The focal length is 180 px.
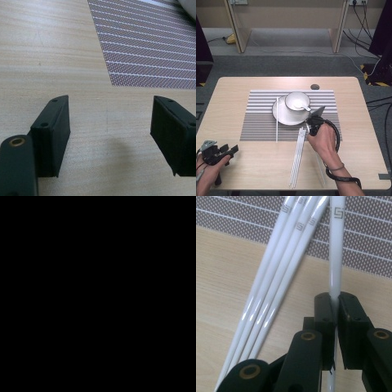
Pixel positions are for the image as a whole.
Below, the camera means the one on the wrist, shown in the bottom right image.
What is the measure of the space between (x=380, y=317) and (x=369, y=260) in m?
0.046

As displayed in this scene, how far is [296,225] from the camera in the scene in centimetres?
13.0

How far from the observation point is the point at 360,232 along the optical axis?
0.125 meters

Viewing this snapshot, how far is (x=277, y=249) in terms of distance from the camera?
138mm

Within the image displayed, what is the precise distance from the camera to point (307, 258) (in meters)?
0.140

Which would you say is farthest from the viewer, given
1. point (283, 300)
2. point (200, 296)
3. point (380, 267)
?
point (200, 296)

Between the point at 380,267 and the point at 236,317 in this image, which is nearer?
the point at 380,267

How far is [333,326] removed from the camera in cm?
7.3

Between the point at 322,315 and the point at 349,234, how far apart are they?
7.9cm

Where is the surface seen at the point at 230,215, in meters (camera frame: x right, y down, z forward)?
(-0.050, -0.063, 0.149)

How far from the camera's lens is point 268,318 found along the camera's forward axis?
15.5cm

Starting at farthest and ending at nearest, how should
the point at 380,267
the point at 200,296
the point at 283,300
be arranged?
the point at 200,296, the point at 283,300, the point at 380,267

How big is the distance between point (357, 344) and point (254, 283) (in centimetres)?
10.2

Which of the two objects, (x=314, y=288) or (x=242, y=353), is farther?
(x=242, y=353)

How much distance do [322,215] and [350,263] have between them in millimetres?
40

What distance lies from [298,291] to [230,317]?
0.068m

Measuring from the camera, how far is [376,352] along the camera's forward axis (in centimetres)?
5.8

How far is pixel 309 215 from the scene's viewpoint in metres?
0.127

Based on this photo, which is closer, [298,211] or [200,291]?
[298,211]

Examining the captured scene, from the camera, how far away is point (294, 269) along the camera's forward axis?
0.139 m

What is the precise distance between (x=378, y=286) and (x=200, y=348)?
0.175 m

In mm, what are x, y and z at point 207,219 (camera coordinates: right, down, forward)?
(-71, -61, 156)

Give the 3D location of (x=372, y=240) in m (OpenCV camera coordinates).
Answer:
(0.058, -0.039, 0.124)
